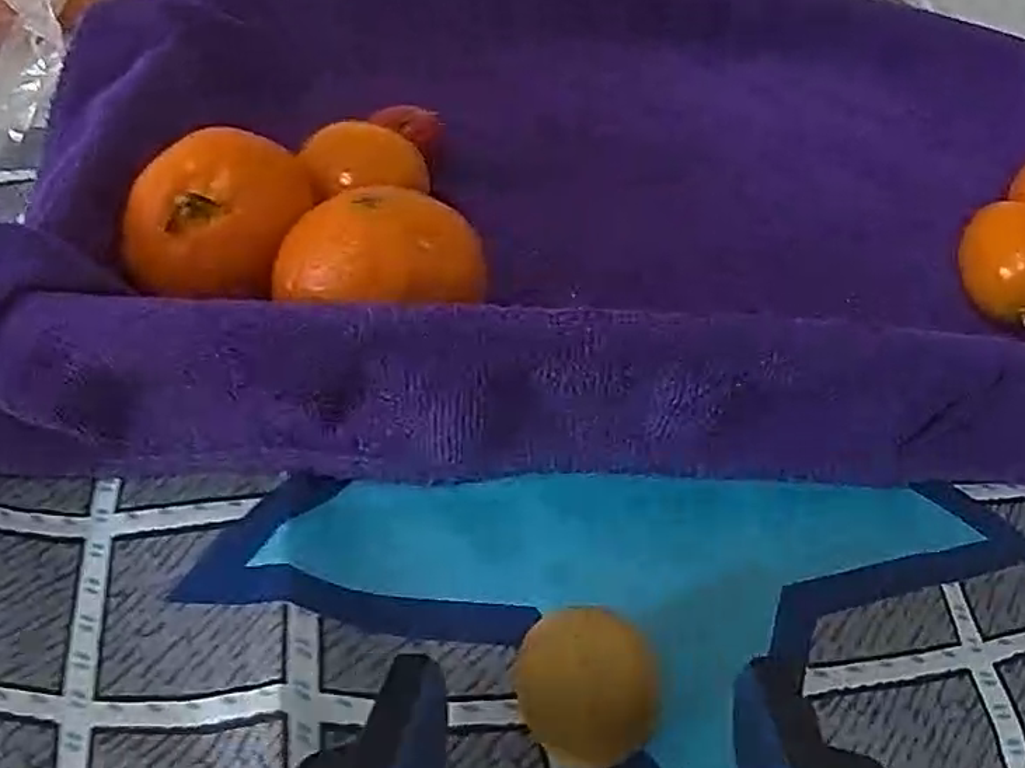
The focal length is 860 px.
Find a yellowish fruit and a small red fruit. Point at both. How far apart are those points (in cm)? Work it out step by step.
Yellowish fruit: pixel (586, 687), depth ≈ 12.5 cm
Small red fruit: pixel (411, 126), depth ≈ 20.4 cm
Difference in the image plane ≈ 12.6 cm
Depth difference = 20.4 - 12.5 = 7.9 cm
Total distance = sqrt(difference in the image plane^2 + depth difference^2) = sqrt(12.6^2 + 7.9^2) = 14.9 cm
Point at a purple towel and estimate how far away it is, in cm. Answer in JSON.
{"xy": [675, 386], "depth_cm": 15.4}
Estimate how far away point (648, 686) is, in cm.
12.8
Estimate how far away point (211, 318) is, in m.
0.132
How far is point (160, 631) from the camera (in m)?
0.135
